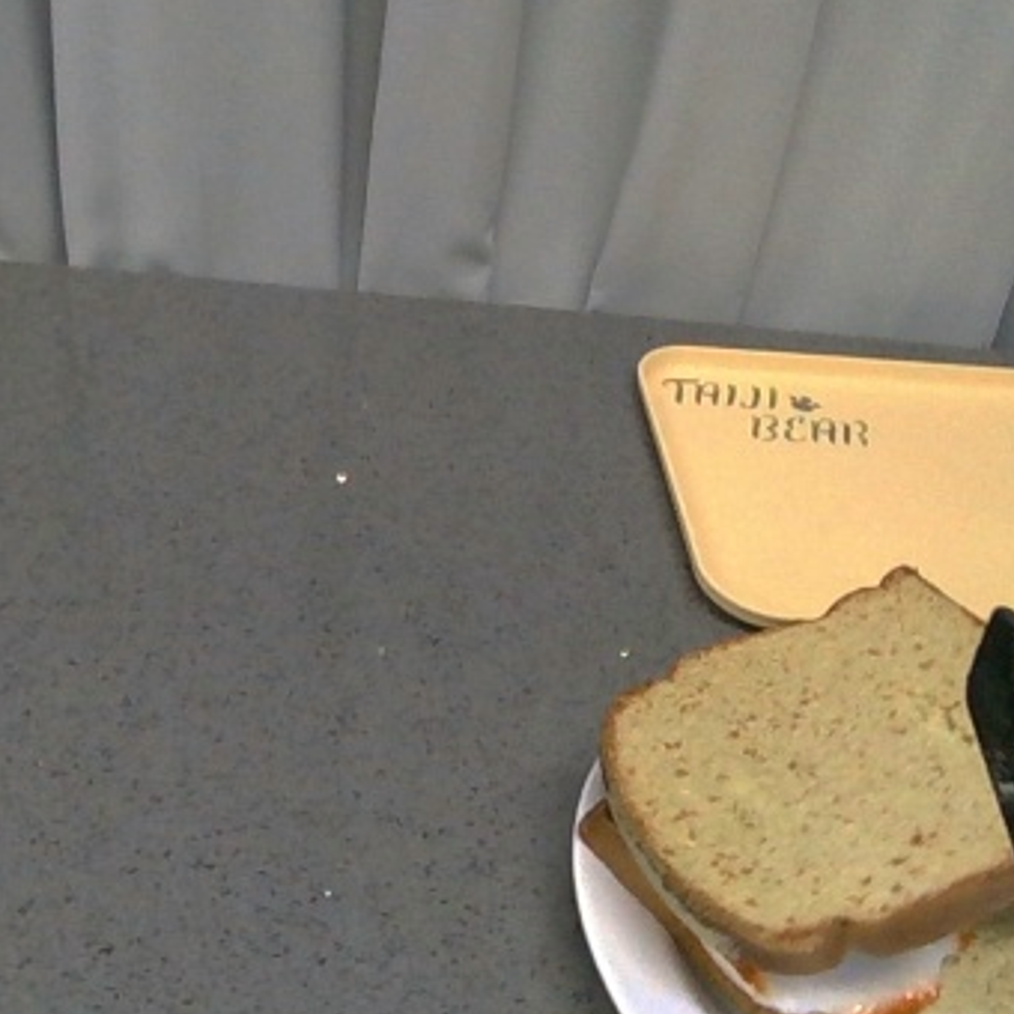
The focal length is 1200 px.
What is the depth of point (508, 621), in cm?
50.4
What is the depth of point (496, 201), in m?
0.710
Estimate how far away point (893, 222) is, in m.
0.695
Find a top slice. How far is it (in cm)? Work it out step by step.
Location: (794, 779)
Opposite edges: (762, 634), (891, 952)
Span in pixels = √((891 − 762)² + (952 − 634)²) = 343 px
True span ≈ 9.8 cm
Distance = focal length × true span ÷ span in pixels = 1200 × 9.8 ÷ 343 = 34.3 cm
